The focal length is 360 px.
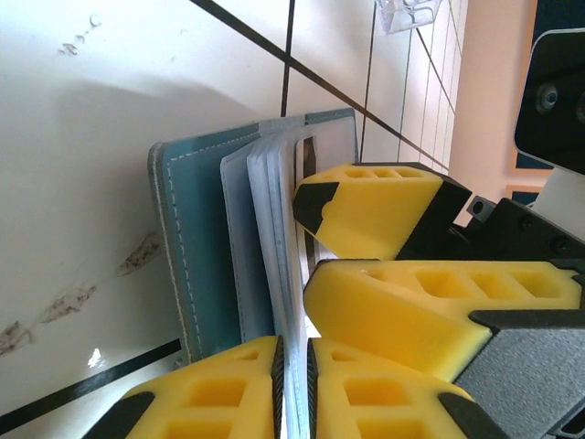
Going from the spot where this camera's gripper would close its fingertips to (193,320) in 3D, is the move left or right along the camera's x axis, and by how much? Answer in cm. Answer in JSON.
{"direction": "left", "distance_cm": 2.6}

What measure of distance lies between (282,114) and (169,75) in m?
0.059

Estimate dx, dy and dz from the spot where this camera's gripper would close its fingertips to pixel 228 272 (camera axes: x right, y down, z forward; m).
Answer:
(-0.021, -0.018, 0.019)

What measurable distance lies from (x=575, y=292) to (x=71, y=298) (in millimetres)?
116

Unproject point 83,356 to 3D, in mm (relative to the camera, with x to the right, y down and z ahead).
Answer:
(-48, 31, 83)

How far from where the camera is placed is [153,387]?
66 millimetres

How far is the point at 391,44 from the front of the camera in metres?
0.263

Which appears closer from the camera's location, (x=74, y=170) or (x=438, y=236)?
(x=74, y=170)

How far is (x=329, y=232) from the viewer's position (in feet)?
0.485

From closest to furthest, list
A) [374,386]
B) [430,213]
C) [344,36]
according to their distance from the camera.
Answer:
[374,386]
[430,213]
[344,36]

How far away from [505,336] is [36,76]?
0.344ft

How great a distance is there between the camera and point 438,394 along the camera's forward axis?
0.204ft

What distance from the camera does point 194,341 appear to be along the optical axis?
0.304 ft

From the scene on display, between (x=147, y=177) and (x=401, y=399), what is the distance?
3.01 inches

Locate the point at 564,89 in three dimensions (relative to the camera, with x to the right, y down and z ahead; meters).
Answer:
(0.089, -0.043, 0.116)

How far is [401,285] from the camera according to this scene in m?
0.084

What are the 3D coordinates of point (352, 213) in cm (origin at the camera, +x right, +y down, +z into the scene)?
(2.5, -0.3, 14.5)

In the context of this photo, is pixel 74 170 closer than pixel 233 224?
Yes

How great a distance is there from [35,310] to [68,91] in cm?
4.5

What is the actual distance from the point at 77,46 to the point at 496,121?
2.469ft

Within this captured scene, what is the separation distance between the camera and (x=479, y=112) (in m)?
0.682

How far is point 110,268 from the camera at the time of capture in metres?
0.086

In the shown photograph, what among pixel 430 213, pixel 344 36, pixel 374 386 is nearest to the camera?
pixel 374 386

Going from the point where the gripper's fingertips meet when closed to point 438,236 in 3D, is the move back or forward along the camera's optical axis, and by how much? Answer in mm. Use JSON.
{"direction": "forward", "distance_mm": 62}

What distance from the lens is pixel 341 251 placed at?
15.3 cm

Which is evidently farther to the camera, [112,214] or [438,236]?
[438,236]

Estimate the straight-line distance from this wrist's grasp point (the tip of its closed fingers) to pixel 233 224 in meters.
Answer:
0.037
